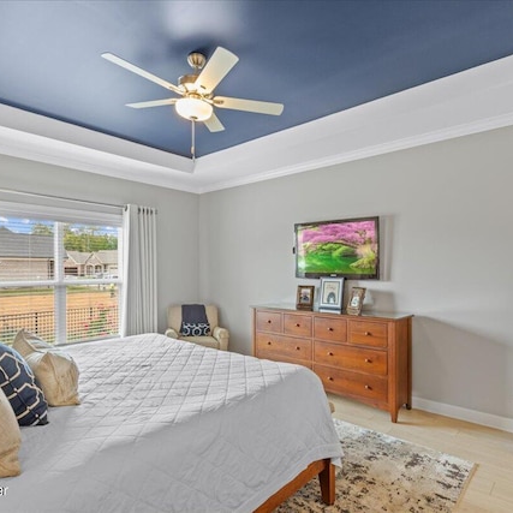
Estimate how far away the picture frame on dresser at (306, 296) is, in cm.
405.1
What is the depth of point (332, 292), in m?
3.92
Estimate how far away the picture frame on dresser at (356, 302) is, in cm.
361.3
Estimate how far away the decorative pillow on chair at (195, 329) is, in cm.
482.8
